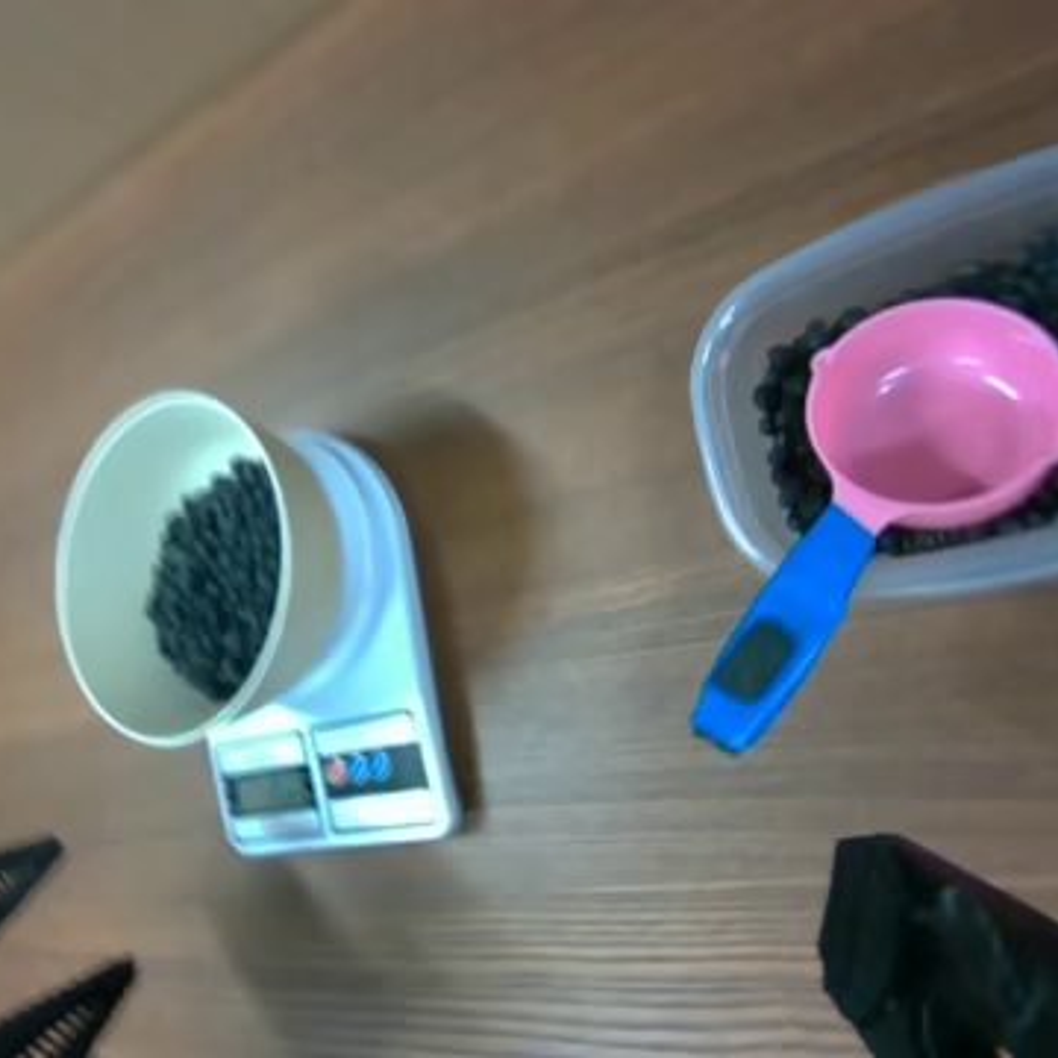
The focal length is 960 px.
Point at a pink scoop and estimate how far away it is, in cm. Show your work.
Location: (944, 386)
Edges: (907, 303), (980, 521)
Apparent size = √((980 − 907)² + (521 − 303)²) = 230 px
Actual size ≈ 7.6 cm
Depth = focal length × actual size / apparent size = 960 × 7.6 / 230 = 31.7 cm
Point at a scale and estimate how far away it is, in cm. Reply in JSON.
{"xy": [330, 765], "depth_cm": 49.1}
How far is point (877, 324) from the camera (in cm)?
31.7
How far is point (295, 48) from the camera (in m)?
0.584
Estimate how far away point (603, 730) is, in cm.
42.4
